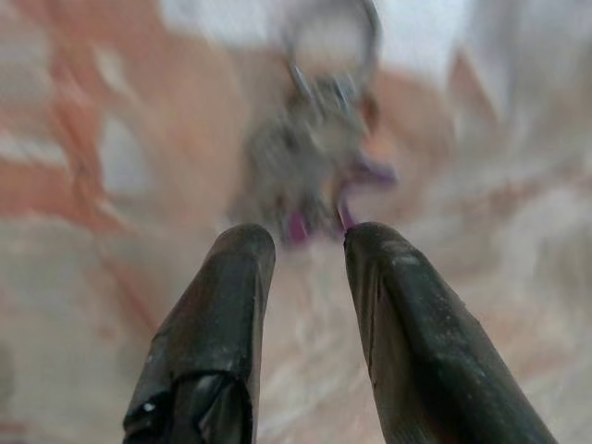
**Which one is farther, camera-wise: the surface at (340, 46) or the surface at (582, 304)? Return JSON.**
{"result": "surface at (582, 304)"}

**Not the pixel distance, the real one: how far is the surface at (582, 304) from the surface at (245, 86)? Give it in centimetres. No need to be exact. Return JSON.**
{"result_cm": 31}

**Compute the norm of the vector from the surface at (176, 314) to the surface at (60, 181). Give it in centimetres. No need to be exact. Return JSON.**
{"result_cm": 11}

